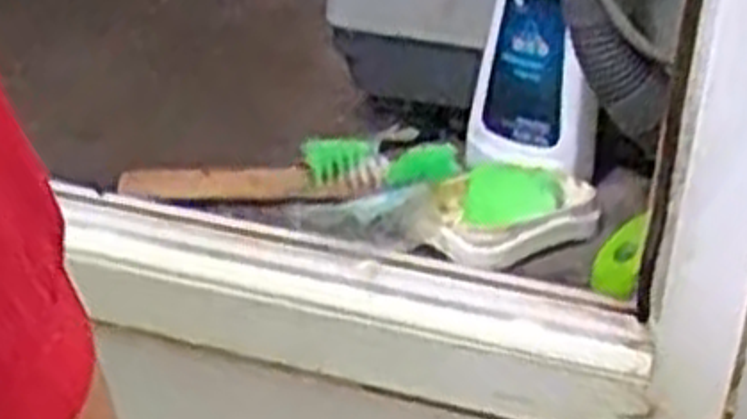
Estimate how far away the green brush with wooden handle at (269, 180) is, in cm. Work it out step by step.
Opposite edges: (119, 194), (461, 163)
True span ≈ 22.2 cm
Span in the image = √((461 − 119)² + (194 − 163)²) = 343 px
Focal length ≈ 1250 px
Distance = focal length × true span / span in the image = 1250 × 22.2 / 343 = 80.9 cm
